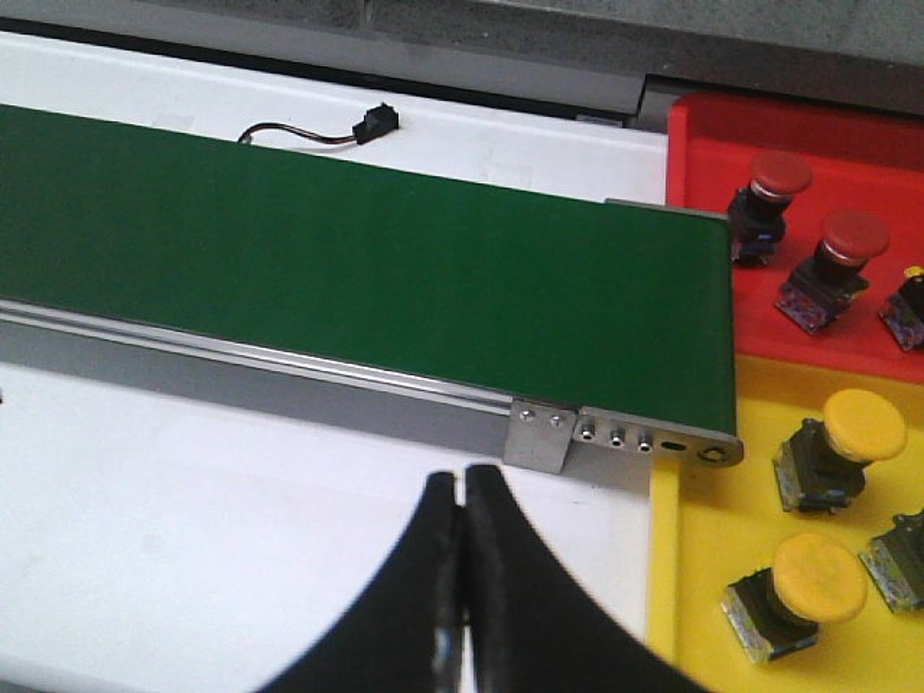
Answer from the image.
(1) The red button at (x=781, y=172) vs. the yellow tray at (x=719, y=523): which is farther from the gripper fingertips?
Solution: red button
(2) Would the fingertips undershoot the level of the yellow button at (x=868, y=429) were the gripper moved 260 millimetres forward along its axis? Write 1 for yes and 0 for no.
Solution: 0
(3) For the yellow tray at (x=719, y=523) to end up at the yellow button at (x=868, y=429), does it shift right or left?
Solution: right
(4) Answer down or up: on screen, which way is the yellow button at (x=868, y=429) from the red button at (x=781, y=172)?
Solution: down
